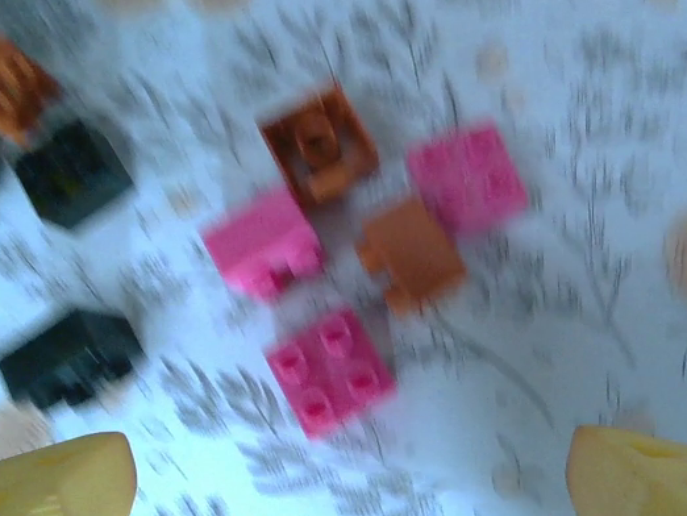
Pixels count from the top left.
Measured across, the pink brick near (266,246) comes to 31 mm.
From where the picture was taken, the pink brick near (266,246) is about 158 mm away.
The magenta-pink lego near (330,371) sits 157 mm from the camera.
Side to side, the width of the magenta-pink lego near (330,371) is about 31 mm.
